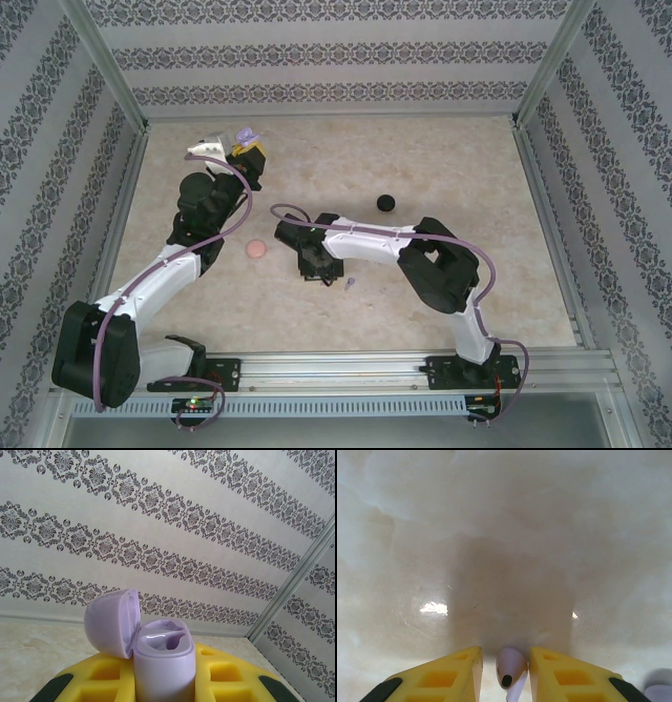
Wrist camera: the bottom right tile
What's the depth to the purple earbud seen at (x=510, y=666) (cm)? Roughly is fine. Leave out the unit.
9
